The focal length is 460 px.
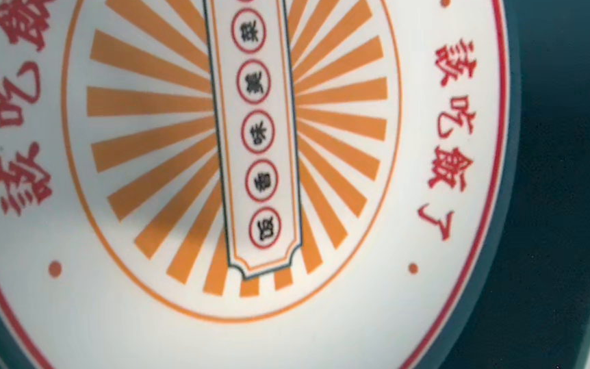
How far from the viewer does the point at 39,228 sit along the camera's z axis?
3.54 inches

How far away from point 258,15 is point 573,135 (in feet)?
0.527

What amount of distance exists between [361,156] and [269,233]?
43 mm

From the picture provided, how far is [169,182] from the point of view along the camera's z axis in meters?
0.116

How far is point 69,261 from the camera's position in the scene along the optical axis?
9.5cm

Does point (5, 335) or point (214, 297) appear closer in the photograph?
point (5, 335)

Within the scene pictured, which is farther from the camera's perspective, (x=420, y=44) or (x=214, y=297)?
(x=420, y=44)

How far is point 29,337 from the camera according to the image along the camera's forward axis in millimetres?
87

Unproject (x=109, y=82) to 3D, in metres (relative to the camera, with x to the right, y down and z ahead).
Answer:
(-0.044, -0.023, 0.103)

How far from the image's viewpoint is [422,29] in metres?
0.174

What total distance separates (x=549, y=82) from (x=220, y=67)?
17.0 centimetres

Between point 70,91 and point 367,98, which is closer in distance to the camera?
point 70,91

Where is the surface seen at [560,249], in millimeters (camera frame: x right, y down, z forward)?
(99, 24, 231)

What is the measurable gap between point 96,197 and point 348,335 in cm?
9.6

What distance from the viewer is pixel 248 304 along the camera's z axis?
136 mm

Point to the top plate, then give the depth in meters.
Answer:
(218, 92), 0.126 meters

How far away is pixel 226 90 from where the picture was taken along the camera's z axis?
0.417 feet

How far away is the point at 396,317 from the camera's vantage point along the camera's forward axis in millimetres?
175
